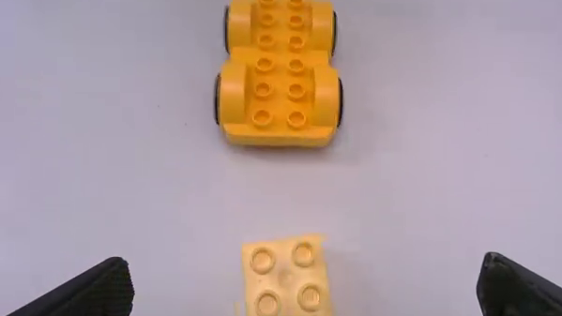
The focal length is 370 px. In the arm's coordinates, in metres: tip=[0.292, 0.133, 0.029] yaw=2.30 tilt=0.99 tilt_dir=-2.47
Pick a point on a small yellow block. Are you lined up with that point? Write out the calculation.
Small yellow block: pixel (289, 288)
Going straight down, the gripper lands at: (292, 300)
Gap right in the picture: about -0.002 m
Gap up in the picture: about 0.004 m
Picture right, in the arm's axes = (cos(yaw), sin(yaw)) = (cos(2.30), sin(2.30)) = (-0.666, 0.746)
Picture up, in the arm's axes = (-sin(yaw), cos(yaw)) = (-0.746, -0.666)
Move = gap right * picture right + gap up * picture up = -0.002 * (-0.666, 0.746) + 0.004 * (-0.746, -0.666) = (-0.002, -0.004) m
New position = tip + move = (0.292, 0.133) + (-0.002, -0.004) = (0.290, 0.129) m
Length of the move = sqrt((-0.002)^2 + (-0.004)^2) = 0.004 m
Lined up (within 0.02 m)? 0.004 < 0.02, so yes
